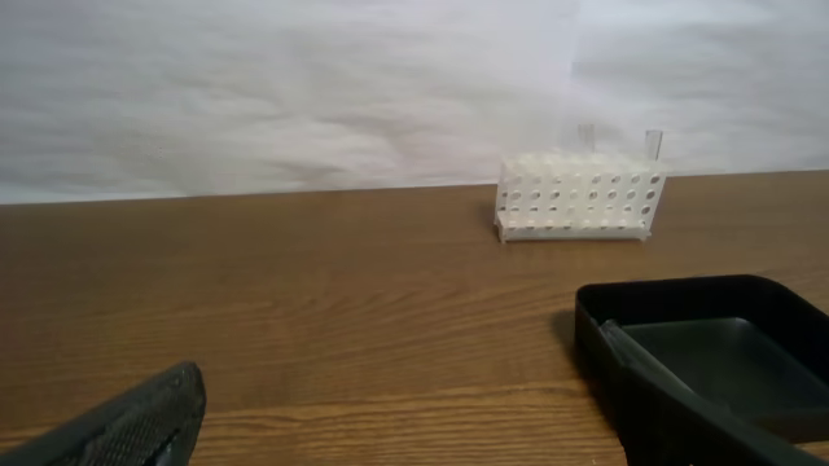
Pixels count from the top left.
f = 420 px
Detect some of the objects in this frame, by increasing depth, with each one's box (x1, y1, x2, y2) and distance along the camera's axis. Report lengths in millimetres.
1. black plastic tray: [575, 276, 829, 466]; 326 mm
2. white test tube rack: [495, 126, 666, 242]; 473 mm

